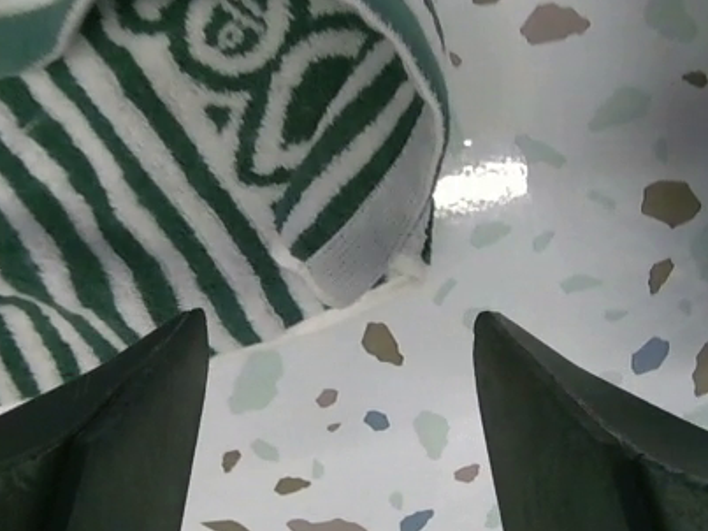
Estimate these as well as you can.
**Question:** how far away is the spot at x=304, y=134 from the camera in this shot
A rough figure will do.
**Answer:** Close to 21 centimeters.

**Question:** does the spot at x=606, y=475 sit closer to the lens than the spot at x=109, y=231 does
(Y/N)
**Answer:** Y

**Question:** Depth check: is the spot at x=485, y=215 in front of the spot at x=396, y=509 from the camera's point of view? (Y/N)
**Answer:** Y

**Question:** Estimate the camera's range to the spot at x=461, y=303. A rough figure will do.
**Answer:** Looks like 24 centimeters.

